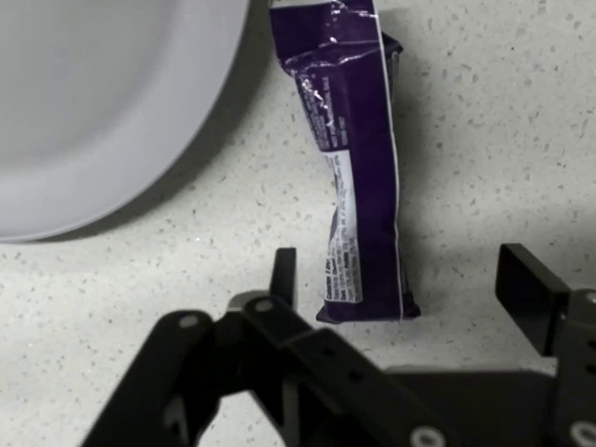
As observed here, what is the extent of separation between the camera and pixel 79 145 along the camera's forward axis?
0.212 metres

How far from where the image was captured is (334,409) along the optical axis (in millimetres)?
81

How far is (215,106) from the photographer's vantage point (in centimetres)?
20.5

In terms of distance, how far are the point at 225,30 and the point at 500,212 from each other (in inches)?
5.72

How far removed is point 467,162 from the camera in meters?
0.202

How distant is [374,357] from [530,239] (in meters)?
0.097

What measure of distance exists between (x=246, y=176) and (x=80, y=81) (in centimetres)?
8.3

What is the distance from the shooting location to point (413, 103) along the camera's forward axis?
0.646 feet

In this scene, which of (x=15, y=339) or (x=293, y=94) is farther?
(x=15, y=339)

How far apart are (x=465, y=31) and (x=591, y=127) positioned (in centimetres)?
7.0

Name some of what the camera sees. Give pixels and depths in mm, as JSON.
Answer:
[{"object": "grey plate", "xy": [180, 111], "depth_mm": 196}, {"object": "purple packet", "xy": [369, 186], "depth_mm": 178}]

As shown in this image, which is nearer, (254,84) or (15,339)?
(254,84)

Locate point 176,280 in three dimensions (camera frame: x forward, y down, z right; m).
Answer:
(0.233, 0.029, -0.062)

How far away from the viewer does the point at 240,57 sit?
19.8cm

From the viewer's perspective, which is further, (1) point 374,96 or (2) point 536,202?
(2) point 536,202

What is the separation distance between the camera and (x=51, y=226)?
214 mm

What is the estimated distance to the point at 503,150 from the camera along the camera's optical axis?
19.9 cm

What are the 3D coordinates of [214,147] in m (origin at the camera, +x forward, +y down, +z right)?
(0.211, -0.035, -0.039)
